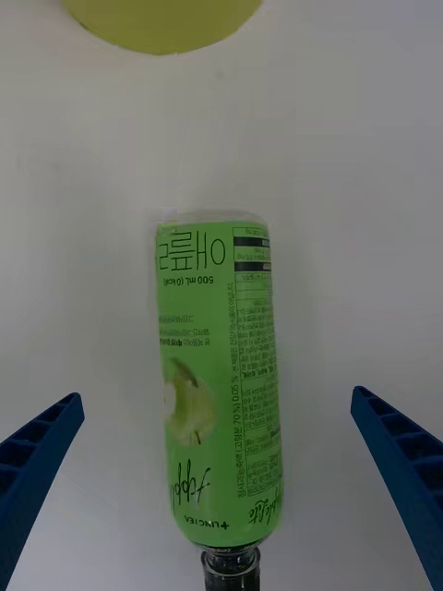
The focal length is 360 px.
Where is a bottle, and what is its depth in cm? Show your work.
Position in the image: (214, 290)
Edges: (165, 405), (277, 398)
Apparent span = √((277 - 165)² + (405 - 398)²) = 112 px
Actual span ≈ 5.8 cm
Depth = focal length × actual span / apparent span = 360 × 5.8 / 112 = 18.6 cm
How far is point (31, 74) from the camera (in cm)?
24.3
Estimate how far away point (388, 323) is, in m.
0.22
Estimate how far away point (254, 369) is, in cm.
17.5
